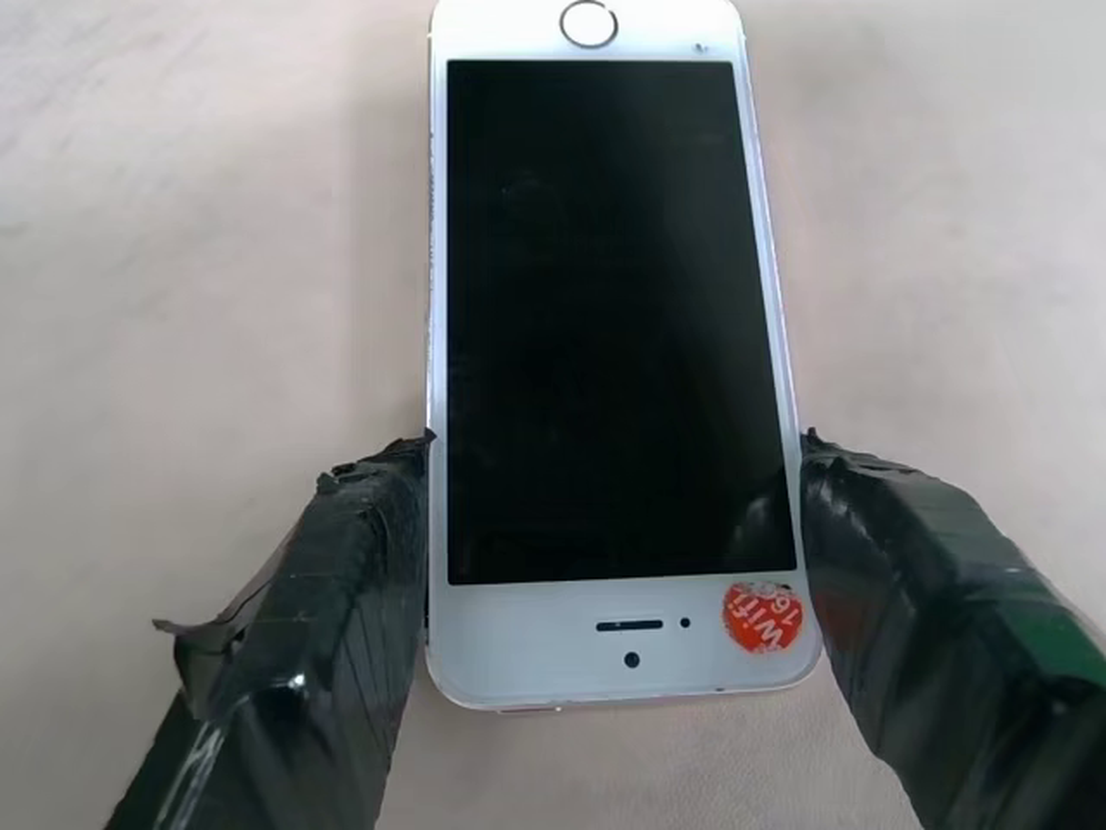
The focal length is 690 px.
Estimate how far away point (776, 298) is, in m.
0.11
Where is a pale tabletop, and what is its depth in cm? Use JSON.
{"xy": [192, 223], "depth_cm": 11.8}
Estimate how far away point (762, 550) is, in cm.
9.6
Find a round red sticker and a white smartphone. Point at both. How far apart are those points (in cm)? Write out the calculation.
Round red sticker: at (764, 616), depth ≈ 9.4 cm
White smartphone: at (609, 329), depth ≈ 10.5 cm
Offset across the image ≈ 4.6 cm
Depth offset = 10.5 − 9.4 = 1.1 cm
Straight-line distance = √(offset across the image² + depth offset²) = √(4.6² + 1.1²) = 4.7 cm
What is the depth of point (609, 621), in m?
0.09
